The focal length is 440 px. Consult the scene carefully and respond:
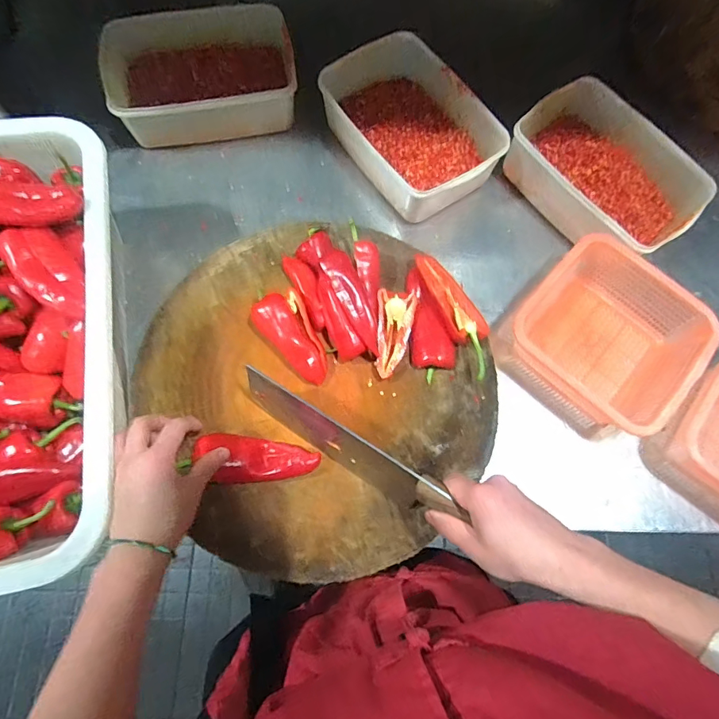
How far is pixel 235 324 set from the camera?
1.787ft

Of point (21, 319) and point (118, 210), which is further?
point (118, 210)

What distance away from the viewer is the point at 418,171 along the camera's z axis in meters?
0.669

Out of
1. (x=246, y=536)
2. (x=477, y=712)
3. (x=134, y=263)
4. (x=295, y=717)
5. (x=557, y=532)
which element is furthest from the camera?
(x=134, y=263)

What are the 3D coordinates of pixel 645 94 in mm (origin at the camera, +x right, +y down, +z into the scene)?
(538, -498, 834)

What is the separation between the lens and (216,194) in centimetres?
66.7

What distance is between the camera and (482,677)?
0.266m

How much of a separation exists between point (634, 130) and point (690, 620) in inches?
26.09

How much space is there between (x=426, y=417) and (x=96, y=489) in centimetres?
33.7

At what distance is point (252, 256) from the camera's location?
0.565 m

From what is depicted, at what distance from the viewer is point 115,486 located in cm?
39.0

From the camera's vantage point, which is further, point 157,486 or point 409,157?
point 409,157

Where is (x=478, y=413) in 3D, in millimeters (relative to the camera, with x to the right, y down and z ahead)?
(138, 63, 513)

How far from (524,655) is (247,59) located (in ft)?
2.705

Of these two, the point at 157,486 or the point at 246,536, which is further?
the point at 246,536

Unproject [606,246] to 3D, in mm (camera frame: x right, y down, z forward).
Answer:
(331, -151, 594)

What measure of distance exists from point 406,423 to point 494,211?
38.5cm

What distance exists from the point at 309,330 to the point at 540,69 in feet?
2.855

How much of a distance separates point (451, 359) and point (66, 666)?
0.439m

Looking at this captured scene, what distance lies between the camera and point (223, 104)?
2.235 feet

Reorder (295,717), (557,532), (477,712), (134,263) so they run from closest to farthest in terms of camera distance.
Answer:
1. (477,712)
2. (295,717)
3. (557,532)
4. (134,263)

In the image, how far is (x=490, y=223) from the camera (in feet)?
2.248

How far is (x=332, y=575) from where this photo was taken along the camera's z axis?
0.457m
